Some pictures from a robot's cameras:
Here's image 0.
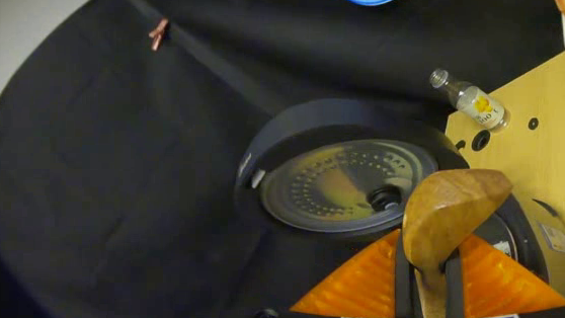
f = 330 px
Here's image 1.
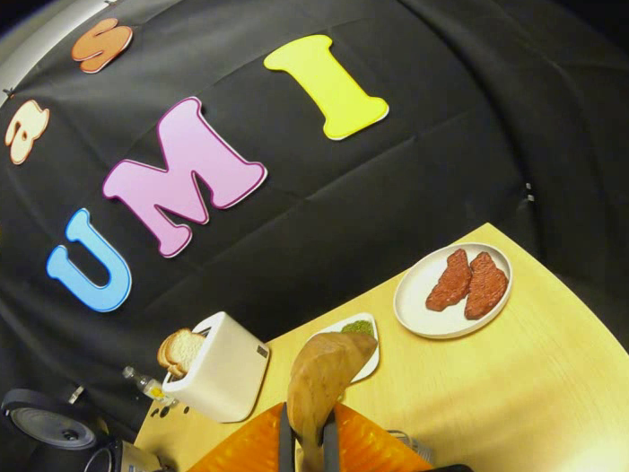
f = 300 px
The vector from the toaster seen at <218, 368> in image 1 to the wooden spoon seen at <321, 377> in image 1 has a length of forty-six centimetres.
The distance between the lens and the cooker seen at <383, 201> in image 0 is thirty-seven centimetres.
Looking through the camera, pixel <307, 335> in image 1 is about fifty-nine centimetres away.
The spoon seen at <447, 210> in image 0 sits ten centimetres from the camera.
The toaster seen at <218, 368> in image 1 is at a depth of forty-six centimetres.
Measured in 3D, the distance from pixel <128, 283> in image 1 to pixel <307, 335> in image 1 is fifty-four centimetres.
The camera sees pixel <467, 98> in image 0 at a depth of fifty-four centimetres.
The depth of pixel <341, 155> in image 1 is sixty-two centimetres.
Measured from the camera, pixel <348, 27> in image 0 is seventy-one centimetres away.
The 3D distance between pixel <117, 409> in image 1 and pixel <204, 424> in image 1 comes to sixty-five centimetres.
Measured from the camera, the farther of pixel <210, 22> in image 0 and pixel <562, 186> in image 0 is pixel <210, 22> in image 0.
